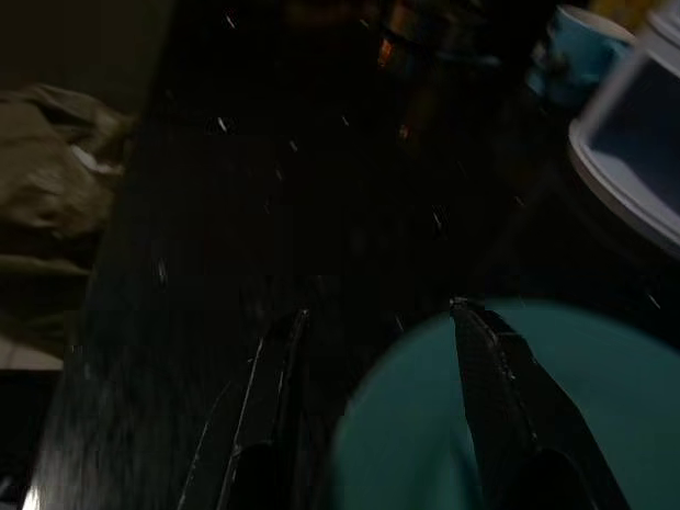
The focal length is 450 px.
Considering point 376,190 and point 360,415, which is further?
point 376,190

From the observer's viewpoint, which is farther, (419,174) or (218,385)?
(419,174)

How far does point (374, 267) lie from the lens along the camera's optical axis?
9.06 inches

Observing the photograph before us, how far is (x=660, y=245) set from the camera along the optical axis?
0.335 meters

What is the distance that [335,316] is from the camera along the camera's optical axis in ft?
0.656

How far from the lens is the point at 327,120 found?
0.331m

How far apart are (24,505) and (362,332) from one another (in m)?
0.126

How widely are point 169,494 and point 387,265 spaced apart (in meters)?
0.142

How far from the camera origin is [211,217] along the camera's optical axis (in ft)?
0.751

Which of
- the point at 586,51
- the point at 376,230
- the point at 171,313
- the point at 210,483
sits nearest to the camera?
the point at 210,483

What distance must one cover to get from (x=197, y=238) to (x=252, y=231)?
0.091 ft

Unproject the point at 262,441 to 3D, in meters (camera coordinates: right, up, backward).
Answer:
(-0.012, -0.028, -0.067)

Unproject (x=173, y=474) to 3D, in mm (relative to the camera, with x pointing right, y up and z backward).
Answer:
(-51, -67, -136)

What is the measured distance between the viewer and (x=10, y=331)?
83.7 cm

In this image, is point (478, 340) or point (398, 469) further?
point (398, 469)

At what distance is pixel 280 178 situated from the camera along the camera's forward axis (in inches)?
10.53

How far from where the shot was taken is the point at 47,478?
5.05 inches

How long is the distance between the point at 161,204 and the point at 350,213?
4.03 inches

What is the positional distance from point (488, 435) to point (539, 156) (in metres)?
0.368

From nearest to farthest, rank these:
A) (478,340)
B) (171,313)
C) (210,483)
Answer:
1. (210,483)
2. (478,340)
3. (171,313)

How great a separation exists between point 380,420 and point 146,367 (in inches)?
3.40

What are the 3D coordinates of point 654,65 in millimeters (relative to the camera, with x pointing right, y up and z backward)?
(236, 142, -327)

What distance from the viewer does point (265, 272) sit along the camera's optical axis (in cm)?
21.1
